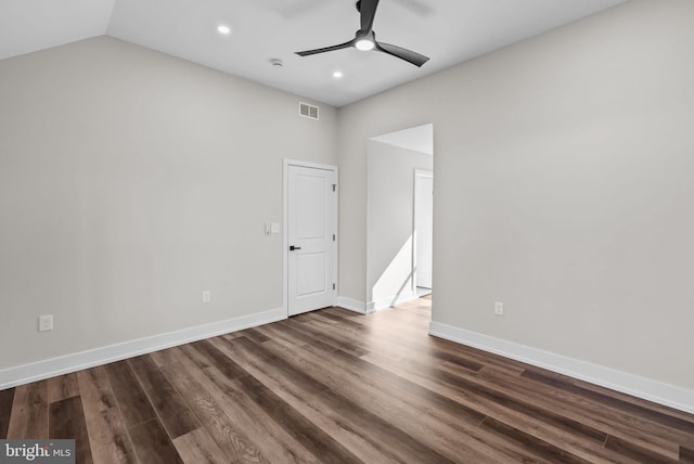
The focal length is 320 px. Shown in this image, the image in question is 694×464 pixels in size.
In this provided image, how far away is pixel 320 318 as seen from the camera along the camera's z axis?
4363 millimetres

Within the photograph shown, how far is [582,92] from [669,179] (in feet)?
3.08

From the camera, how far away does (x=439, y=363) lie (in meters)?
2.99

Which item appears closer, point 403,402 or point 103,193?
point 403,402

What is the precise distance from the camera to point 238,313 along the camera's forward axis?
3883 millimetres

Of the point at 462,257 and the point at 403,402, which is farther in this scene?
the point at 462,257

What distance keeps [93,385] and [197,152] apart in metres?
2.34

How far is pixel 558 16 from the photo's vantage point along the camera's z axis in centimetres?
265

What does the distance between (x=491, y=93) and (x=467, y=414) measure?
9.56 feet

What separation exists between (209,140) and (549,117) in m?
3.43

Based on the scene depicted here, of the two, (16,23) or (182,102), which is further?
(182,102)

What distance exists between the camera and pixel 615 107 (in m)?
2.53

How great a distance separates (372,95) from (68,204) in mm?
3595

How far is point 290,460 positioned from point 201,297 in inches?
89.9

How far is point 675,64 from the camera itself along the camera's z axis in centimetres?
230

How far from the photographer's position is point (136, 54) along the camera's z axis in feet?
10.1

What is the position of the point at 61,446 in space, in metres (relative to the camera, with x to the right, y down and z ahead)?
(-1.68, 1.26, 1.88)

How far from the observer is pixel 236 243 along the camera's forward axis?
12.6 feet

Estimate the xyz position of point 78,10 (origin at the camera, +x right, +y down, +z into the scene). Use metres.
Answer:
(-1.98, -1.64, 2.36)

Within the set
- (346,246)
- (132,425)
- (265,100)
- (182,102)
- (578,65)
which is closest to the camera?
(132,425)

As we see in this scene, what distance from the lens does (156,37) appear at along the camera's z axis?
2967 millimetres

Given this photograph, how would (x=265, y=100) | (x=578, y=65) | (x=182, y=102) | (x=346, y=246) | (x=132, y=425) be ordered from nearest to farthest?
(x=132, y=425)
(x=578, y=65)
(x=182, y=102)
(x=265, y=100)
(x=346, y=246)

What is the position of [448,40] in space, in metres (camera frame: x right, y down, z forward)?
(0.95, -1.80, 3.00)
